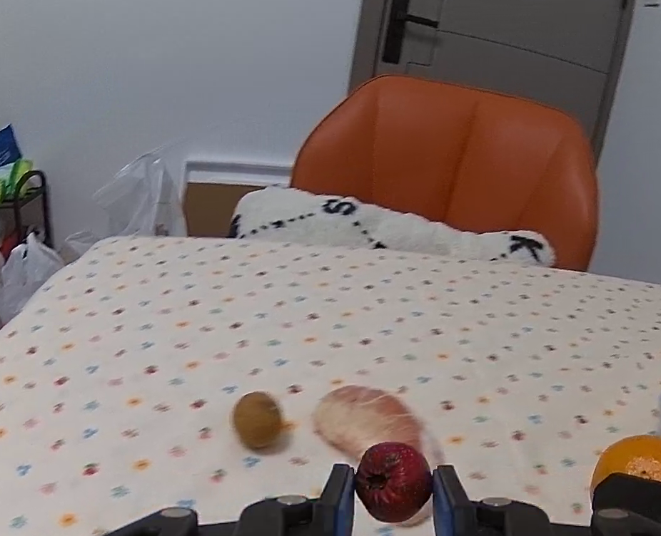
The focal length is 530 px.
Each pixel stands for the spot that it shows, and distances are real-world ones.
| direct distance the point at (x=516, y=223)–the point at (x=42, y=103) | 157.1 cm |
| camera range to the point at (x=163, y=88) | 157.8 cm |
| the point at (x=530, y=250) depth (from camera) | 70.0 cm |
| the point at (x=42, y=103) vs the point at (x=137, y=347) farther | The point at (x=42, y=103) |
| camera distance the point at (x=516, y=223) minus the point at (x=522, y=492) | 54.3 cm |
